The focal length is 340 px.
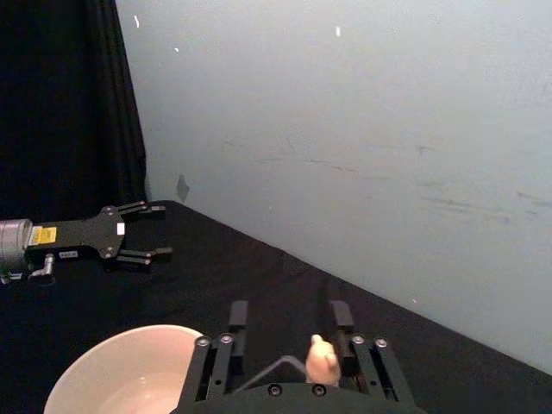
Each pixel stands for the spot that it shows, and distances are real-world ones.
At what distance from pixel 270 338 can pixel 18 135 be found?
0.824m

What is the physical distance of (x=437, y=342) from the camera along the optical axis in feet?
1.302

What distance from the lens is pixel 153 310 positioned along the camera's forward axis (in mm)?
466

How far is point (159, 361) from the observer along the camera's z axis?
33.0 cm

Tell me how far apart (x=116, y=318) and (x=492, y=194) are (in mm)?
479

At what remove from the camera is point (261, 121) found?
59.5 cm

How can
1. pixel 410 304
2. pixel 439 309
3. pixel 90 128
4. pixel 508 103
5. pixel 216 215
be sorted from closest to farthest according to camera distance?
pixel 508 103
pixel 439 309
pixel 410 304
pixel 216 215
pixel 90 128

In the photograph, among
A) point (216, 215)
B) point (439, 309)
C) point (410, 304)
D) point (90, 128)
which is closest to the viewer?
point (439, 309)

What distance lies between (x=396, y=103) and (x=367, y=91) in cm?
4.3

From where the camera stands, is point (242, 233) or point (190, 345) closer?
point (190, 345)

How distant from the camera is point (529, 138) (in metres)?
0.323

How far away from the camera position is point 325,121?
495 mm

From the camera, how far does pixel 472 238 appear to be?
384 millimetres

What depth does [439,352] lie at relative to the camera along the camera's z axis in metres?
0.383

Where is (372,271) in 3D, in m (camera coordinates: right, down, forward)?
(0.144, 0.094, 0.500)

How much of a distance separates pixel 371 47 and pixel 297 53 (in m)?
0.125

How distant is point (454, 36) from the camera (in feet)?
1.139

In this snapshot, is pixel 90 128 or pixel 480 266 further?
pixel 90 128

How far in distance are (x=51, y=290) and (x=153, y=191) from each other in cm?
53.6

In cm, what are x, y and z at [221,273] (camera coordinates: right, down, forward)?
(-8.7, 11.0, 55.9)

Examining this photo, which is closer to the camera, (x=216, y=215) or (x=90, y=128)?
(x=216, y=215)

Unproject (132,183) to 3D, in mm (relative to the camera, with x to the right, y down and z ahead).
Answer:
(-421, -71, 1005)

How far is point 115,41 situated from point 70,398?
2.958 feet
